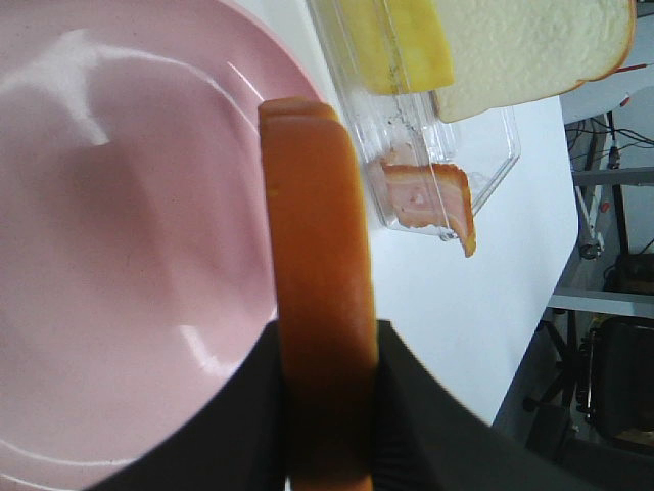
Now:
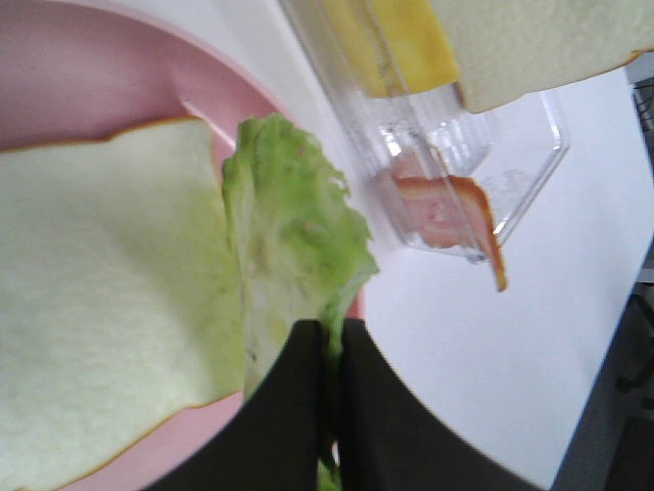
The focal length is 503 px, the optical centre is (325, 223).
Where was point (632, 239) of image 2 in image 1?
[555, 251]
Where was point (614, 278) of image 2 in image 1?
[540, 282]
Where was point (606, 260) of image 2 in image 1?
[535, 265]
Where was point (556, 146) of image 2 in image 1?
[509, 155]
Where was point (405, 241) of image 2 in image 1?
[385, 223]
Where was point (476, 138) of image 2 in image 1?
[445, 144]
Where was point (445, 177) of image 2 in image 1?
[430, 164]
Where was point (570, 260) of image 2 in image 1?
[508, 260]
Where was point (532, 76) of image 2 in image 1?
[498, 94]
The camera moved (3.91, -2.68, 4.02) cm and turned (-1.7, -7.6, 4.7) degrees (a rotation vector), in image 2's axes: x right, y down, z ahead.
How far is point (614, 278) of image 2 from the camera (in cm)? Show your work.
Same point in image 1: (540, 282)
Lens distortion: small
Without the rotation = (540, 282) rotated by (1.7, 7.6, -4.7) degrees = (627, 249)
Disparity in y = 249 - 278 = -29 px
Pixels from centre = 249 - 223 = 26 px
Depth = (focal length * move down - pixels from centre * move ahead) / disparity = (503 * (-2.68) - 26 * 4.02) / (-29) = (-1348.04 - 104.52) / (-29) = -1452.56 / (-29) = 50.1 cm
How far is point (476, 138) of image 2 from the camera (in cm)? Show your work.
Same point in image 1: (445, 144)
Lens distortion: small
Without the rotation = (445, 144) rotated by (1.7, 7.6, -4.7) degrees = (511, 112)
Disparity in x = 511 - 476 = 35 px
Pixels from centre = 511 - 325 = 186 px
Depth = (focal length * move right - pixels from centre * move ahead) / disparity = (503 * 3.91 - 186 * 4.02) / 35 = (1966.73 - 747.72) / 35 = 1219.01 / 35 = 34.8 cm
